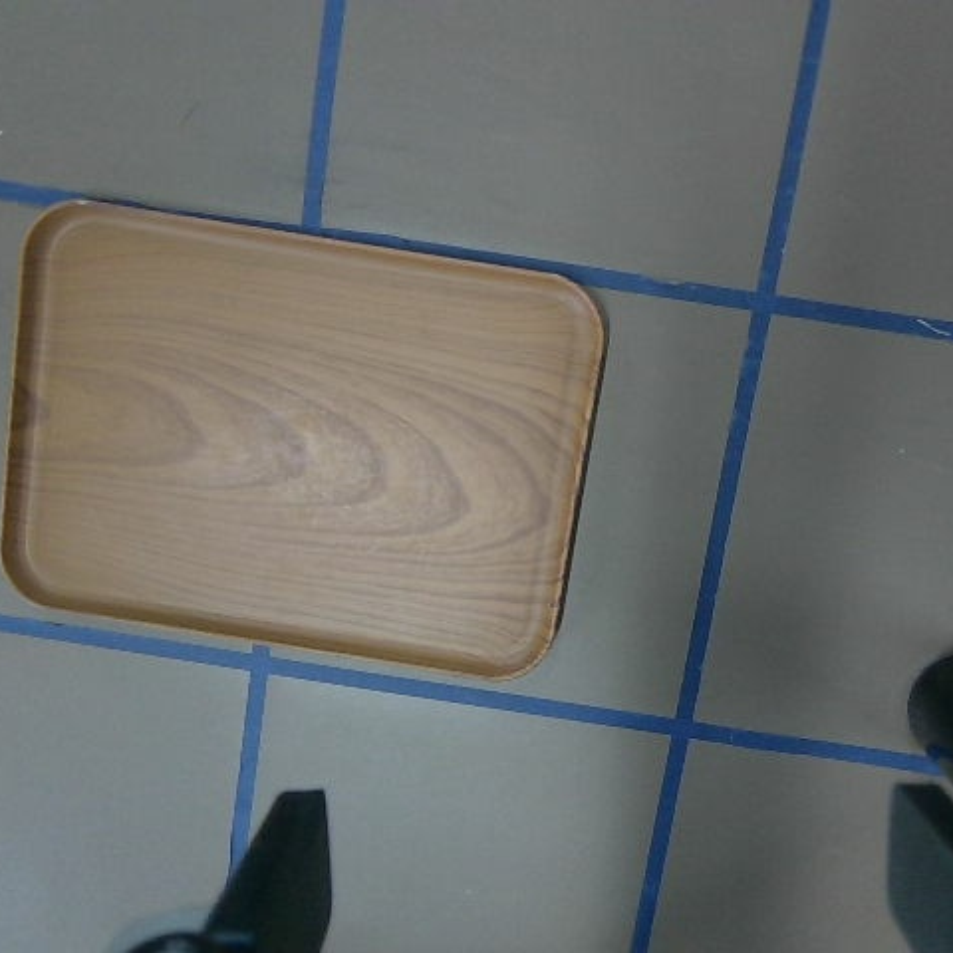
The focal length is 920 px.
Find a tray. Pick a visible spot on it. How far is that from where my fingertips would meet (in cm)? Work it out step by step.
Where the fingertips would meet: at (602, 810), depth ~ 16.0 cm
Tray: at (308, 441), depth ~ 50.6 cm
Ahead = object depth - fingertip depth = 50.6 - 16.0 = 34.6 cm
Right of the fingertips ~ -13.5 cm
Down from the fingertips ~ -7.9 cm
Straight-line distance = sqrt(ahead**2 + right**2 + down**2) = sqrt(34.6**2 + (-13.5)**2 + (-7.9)**2) = 38.0 cm
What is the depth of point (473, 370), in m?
0.497
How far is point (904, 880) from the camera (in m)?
0.142
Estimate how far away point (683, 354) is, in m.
0.495
